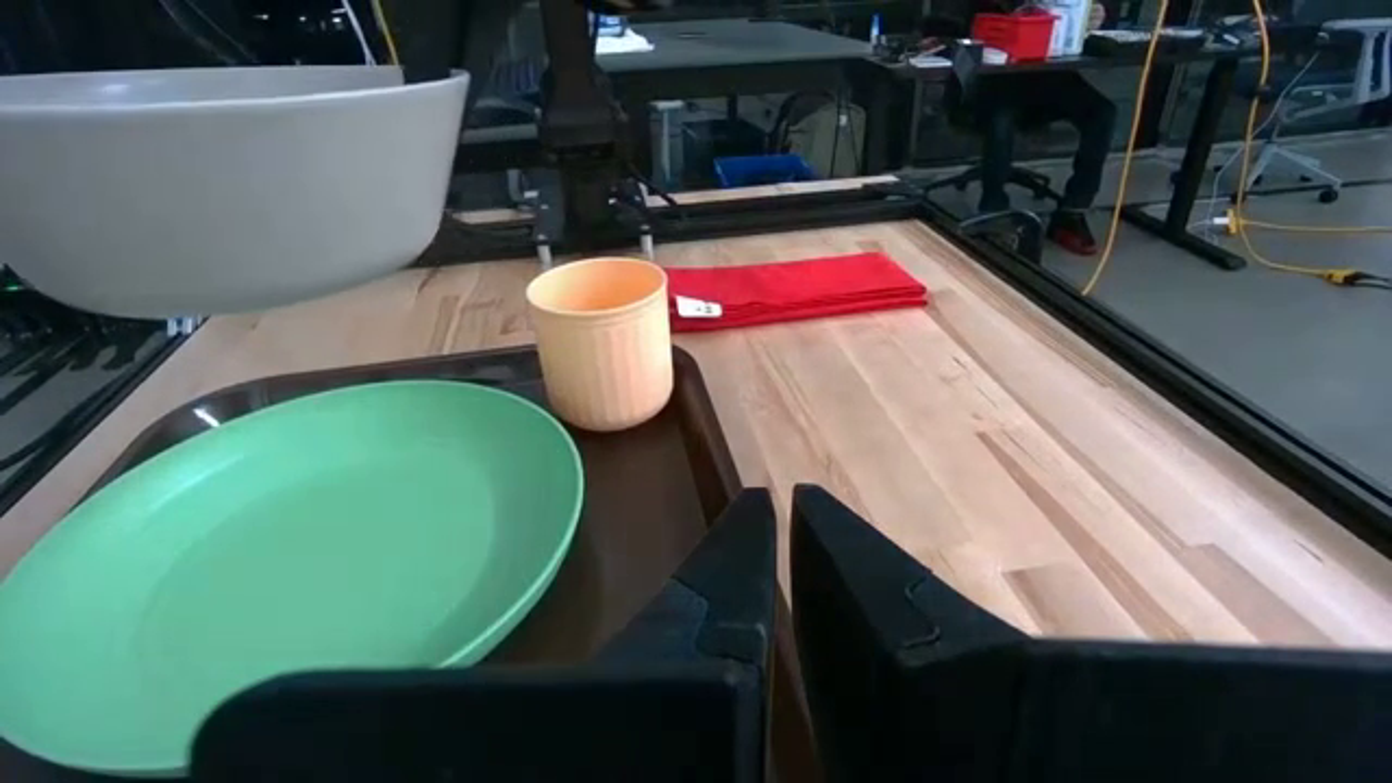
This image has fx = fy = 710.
Operator: 0.042 metres: is the cup wider than that?
[A] Yes
[B] No
Robot: [A]
Operator: Need the closer of the plate and the red cloth to the camera.
[A] the red cloth
[B] the plate
Robot: [B]
Operator: the bowl vs the cup, which is further away
[A] the cup
[B] the bowl
Robot: [A]
Operator: From the image, estimate how long the cup really is.
[A] 0.114 metres
[B] 0.069 metres
Robot: [A]
